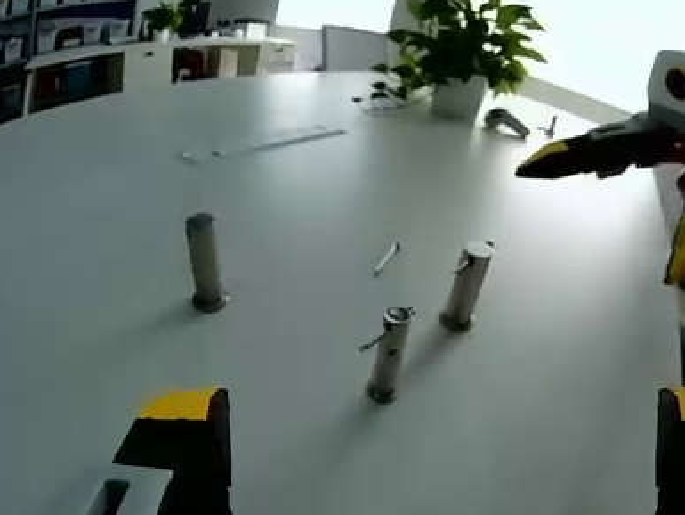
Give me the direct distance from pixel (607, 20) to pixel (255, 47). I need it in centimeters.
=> About 273.3 centimeters
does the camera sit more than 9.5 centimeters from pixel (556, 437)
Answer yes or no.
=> Yes
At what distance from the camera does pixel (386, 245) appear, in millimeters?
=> About 349 millimeters
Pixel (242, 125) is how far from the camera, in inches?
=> About 24.1 inches
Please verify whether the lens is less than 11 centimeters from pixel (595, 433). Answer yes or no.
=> No
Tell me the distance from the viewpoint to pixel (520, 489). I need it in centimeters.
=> About 15.8 centimeters
